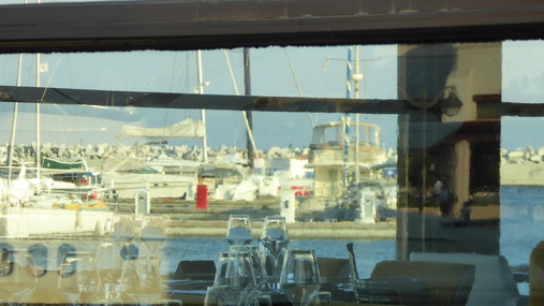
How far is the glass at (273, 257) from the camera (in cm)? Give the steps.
Edges: (274, 216), (274, 290)
Real span ≈ 24.1 cm
Span in pixels = 290 − 216 = 74 px
Focal length ≈ 3200 px
Depth = focal length × real span / span in pixels = 3200 × 24.1 / 74 = 1042.2 cm
